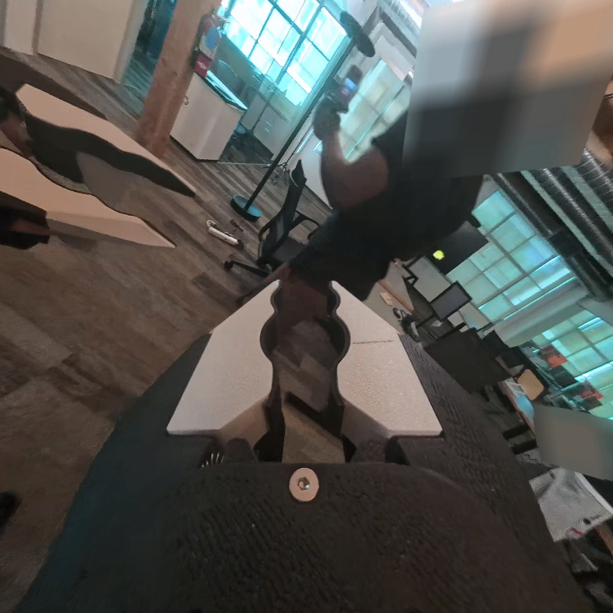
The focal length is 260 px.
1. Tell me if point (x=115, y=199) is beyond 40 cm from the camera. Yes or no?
no
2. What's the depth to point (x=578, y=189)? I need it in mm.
3415 mm, roughly.
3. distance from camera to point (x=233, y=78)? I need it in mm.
Around 4203 mm.
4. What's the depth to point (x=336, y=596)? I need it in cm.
3.8 cm, roughly.
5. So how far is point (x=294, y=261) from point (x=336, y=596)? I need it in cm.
Roughly 91.1 cm in a straight line.
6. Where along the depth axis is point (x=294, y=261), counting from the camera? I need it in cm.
Somewhere near 92.5 cm.
